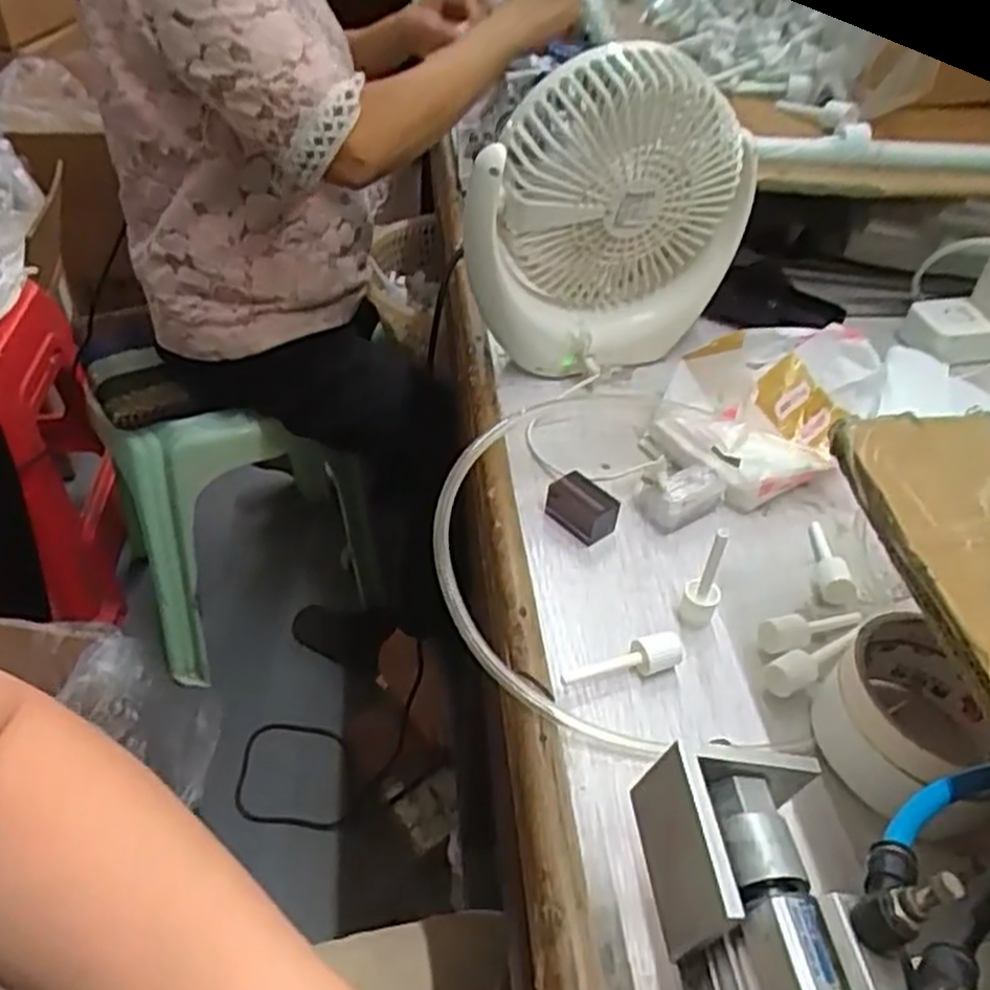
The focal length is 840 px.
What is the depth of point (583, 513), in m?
0.492
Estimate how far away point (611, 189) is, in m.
0.537
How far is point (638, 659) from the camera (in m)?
0.417
